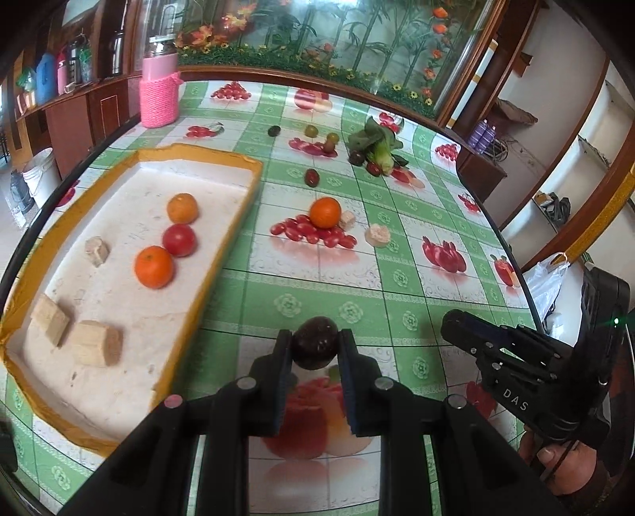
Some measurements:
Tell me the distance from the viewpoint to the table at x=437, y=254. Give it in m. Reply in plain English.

Looks like 0.310 meters.

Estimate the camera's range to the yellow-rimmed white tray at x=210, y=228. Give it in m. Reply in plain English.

The yellow-rimmed white tray at x=210, y=228 sits about 0.225 meters away.

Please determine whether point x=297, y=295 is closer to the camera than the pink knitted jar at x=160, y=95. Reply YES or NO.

YES

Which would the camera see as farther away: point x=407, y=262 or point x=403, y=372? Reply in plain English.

Point x=407, y=262.

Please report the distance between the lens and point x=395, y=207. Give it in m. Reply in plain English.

I'd say 0.342 meters.

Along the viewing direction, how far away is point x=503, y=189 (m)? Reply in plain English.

That's 1.224 meters.

